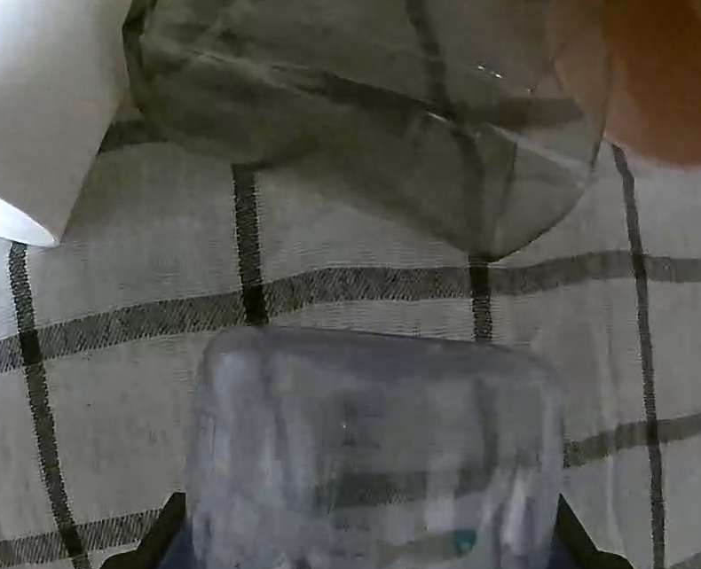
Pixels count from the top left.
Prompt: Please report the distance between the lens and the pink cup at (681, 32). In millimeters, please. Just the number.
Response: 133

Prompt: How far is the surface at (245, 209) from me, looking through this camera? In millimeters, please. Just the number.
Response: 136

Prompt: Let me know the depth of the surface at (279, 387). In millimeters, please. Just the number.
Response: 78

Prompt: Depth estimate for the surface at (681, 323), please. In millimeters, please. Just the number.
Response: 155

